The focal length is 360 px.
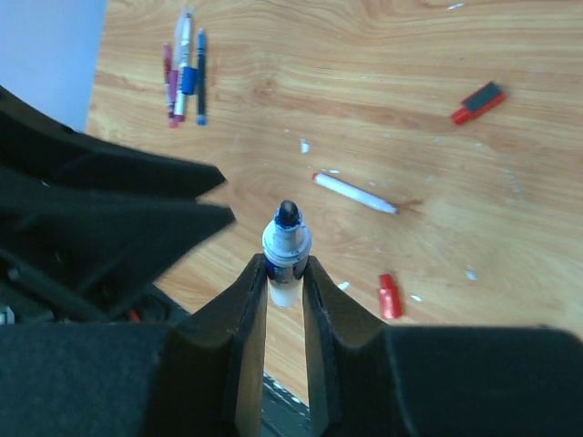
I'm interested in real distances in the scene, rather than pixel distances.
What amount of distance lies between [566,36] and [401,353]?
10.85 inches

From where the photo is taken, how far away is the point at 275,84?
14.14 inches

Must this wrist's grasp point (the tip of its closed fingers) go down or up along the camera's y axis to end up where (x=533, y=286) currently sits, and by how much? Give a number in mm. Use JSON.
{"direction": "down", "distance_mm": 25}

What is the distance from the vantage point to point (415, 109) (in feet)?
0.894

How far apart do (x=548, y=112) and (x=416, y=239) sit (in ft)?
0.385

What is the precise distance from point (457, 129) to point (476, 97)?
25 millimetres

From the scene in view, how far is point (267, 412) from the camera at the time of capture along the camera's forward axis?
0.351m

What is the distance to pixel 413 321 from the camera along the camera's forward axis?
268 millimetres

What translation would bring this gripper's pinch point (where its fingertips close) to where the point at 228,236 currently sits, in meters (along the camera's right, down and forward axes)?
(-0.061, 0.003, 0.245)

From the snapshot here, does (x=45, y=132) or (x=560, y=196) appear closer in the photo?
(x=45, y=132)

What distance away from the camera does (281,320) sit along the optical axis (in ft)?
1.128

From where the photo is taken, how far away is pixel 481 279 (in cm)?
24.2

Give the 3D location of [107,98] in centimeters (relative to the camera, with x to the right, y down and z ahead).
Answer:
(-29.7, -19.3, 57.6)

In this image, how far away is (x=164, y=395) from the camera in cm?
3.3

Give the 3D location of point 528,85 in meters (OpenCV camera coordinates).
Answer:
(0.157, -0.086, 0.229)

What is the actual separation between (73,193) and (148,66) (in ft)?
1.405

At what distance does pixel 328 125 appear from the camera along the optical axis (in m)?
0.320

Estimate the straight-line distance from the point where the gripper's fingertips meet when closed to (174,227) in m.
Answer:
0.056

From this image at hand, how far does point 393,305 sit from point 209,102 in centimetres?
30.8

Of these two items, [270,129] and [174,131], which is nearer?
[270,129]

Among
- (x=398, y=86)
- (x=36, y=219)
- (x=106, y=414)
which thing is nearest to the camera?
(x=106, y=414)

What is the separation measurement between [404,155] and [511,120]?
0.074 metres

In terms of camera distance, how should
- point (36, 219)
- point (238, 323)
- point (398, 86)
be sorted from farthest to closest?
point (398, 86)
point (36, 219)
point (238, 323)

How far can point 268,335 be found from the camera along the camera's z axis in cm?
35.3

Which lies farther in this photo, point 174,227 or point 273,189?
point 273,189

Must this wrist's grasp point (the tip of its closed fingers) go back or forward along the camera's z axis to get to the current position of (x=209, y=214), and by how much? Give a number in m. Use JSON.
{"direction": "forward", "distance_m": 0.027}

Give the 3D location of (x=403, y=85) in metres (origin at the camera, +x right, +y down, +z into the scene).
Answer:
(0.090, -0.104, 0.279)
